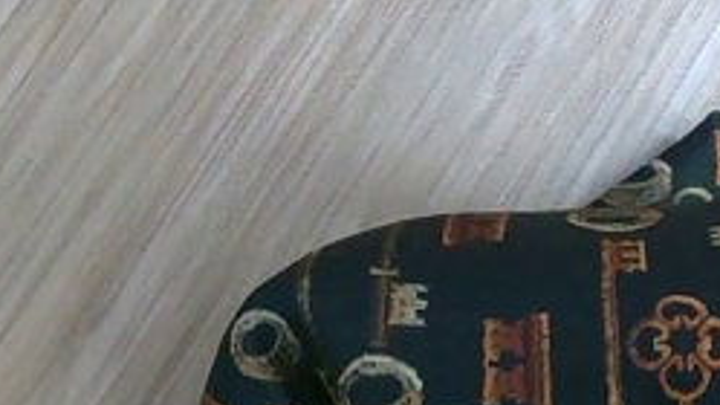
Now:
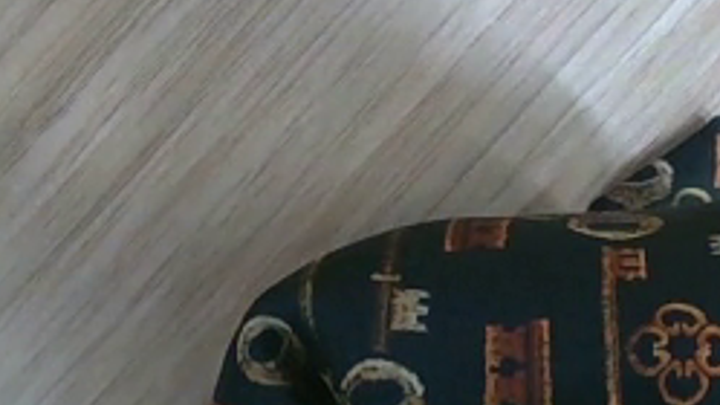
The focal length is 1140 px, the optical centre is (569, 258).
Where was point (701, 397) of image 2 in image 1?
moved
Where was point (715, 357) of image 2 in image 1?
moved
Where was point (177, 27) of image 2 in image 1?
[200, 216]
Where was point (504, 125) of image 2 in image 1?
hidden
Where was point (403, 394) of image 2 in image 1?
moved
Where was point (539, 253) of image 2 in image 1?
moved
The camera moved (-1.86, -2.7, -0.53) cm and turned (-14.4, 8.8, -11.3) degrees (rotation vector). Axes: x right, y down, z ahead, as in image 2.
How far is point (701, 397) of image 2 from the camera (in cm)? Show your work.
Same point in image 1: it moved, so can't triangulate
Depth: about 11.4 cm
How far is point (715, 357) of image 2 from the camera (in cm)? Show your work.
Same point in image 1: it moved, so can't triangulate
Depth: about 11.5 cm
